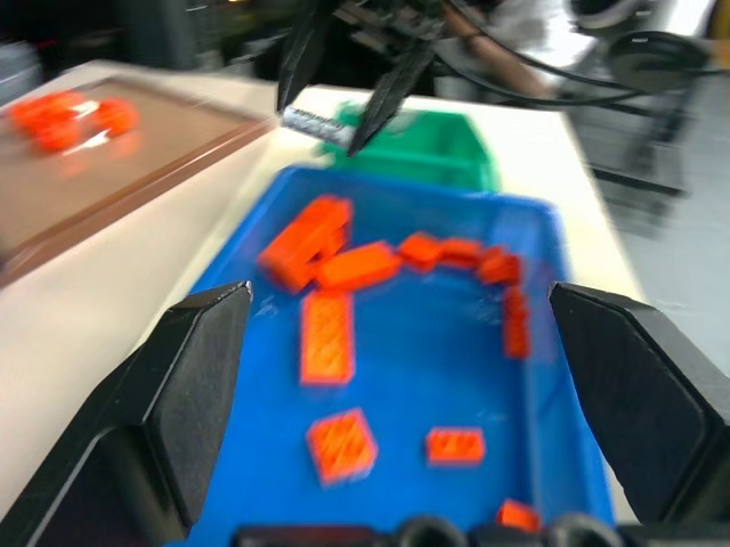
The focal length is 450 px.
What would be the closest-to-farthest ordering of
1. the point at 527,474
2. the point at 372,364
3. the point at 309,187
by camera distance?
1. the point at 527,474
2. the point at 372,364
3. the point at 309,187

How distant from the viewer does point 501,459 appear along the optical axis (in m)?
0.25

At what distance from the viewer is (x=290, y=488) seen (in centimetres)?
22.9

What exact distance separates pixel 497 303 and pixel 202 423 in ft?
0.98

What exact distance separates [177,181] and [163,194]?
22 millimetres

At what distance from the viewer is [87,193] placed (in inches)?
16.50

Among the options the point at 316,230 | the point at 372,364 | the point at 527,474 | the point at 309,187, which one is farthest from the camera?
the point at 309,187

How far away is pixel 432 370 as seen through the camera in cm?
29.3

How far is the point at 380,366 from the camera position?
295mm

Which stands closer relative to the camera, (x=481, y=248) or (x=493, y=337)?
(x=493, y=337)

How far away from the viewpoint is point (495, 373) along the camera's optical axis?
11.60 inches

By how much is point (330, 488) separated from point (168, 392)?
0.635 feet

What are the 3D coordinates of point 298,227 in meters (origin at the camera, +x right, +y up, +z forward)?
(-0.050, 0.038, 0.346)

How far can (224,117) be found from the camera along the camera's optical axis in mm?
572

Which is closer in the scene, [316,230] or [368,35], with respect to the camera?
[368,35]

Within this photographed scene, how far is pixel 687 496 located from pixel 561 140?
0.62 m

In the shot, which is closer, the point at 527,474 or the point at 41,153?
the point at 527,474

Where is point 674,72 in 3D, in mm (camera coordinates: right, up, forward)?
(218, 144, 312)

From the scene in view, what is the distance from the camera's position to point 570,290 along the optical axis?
0.09m

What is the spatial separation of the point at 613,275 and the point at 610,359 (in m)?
0.35

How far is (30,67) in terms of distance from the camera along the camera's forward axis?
2.634 ft

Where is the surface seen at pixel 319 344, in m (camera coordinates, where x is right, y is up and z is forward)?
(-0.028, -0.043, 0.289)

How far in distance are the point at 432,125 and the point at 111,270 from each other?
331 millimetres
